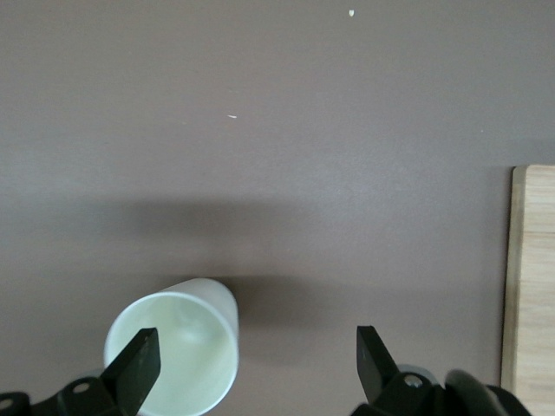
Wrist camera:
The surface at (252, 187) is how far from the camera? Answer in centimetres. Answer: 26.9
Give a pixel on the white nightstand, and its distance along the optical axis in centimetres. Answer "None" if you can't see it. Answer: None
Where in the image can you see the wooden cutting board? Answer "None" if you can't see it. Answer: (534, 286)
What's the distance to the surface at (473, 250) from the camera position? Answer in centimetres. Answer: 26.9
